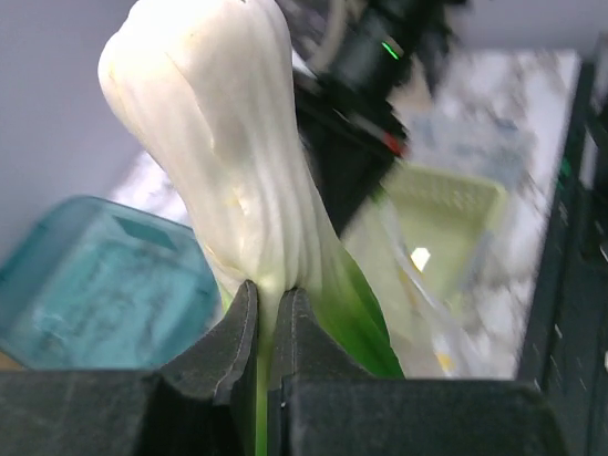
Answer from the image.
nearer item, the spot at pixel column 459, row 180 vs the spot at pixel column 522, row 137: spot at pixel column 459, row 180
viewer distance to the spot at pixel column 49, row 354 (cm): 62.8
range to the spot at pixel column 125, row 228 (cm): 68.2
